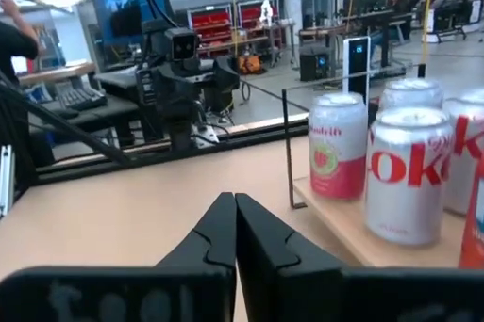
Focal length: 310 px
The silver-topped can at pixel (410, 91) is at a depth of 36.3 cm.
Taking its longest dimension, the white can at pixel (412, 130) measures about 12.8 cm.
The z-distance from the camera to the orange-red Fanta strawberry can at pixel (481, 256) is 20.9 cm.
